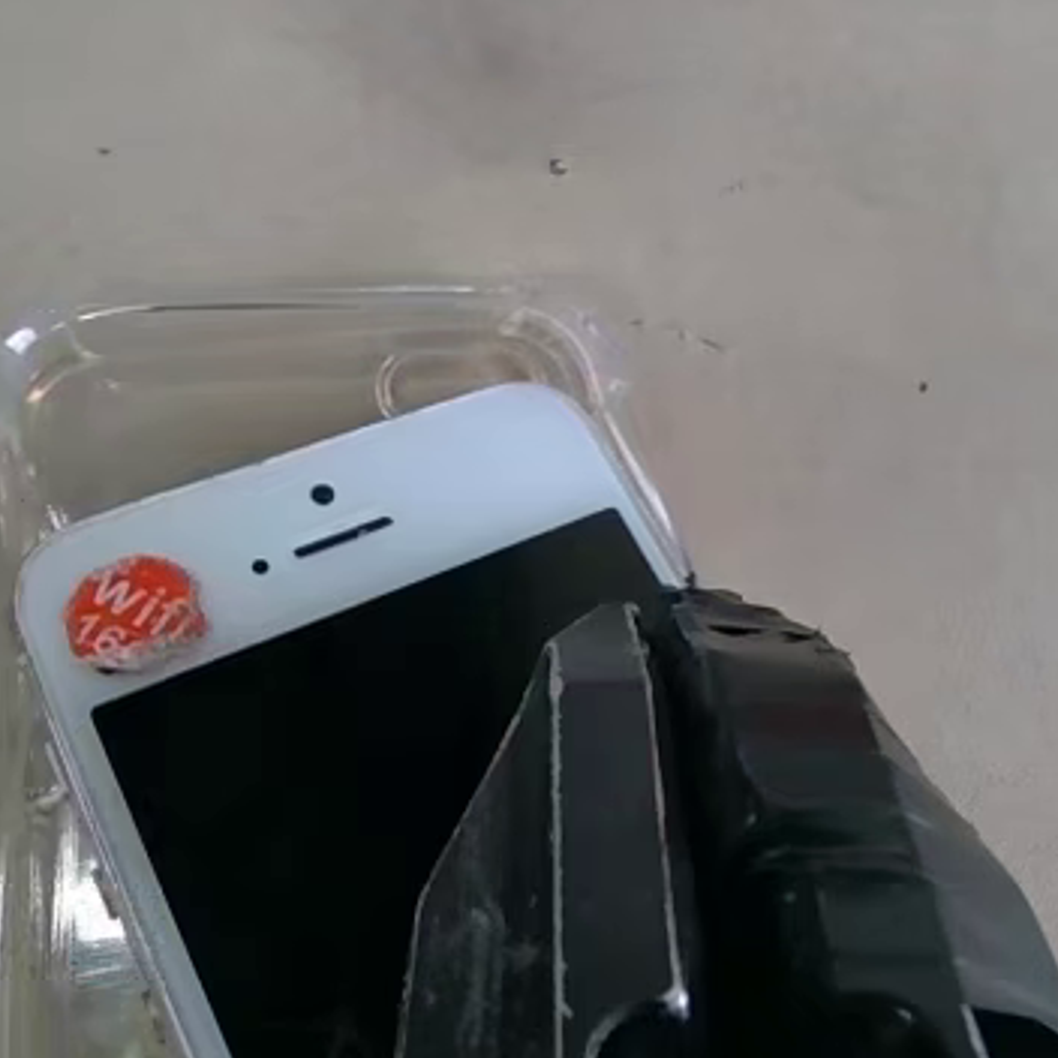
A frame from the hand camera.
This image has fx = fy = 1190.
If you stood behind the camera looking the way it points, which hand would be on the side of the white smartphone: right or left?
Left.
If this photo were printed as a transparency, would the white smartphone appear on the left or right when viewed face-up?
Left.
